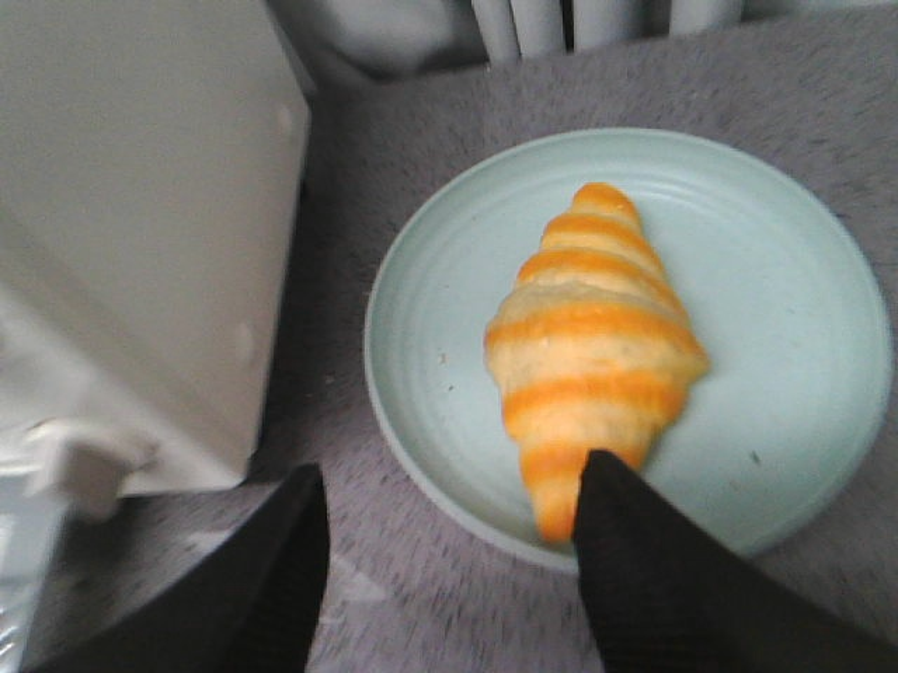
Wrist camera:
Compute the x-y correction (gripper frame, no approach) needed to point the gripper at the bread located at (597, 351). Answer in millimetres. right by 53 mm, down by 27 mm
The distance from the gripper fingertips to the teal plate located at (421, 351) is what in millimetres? about 188 mm
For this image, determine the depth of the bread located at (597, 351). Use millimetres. about 249 mm
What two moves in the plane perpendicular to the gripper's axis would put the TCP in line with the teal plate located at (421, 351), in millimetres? left by 13 mm, down by 48 mm
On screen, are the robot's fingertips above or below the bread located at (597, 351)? below
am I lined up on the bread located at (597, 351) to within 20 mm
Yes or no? no
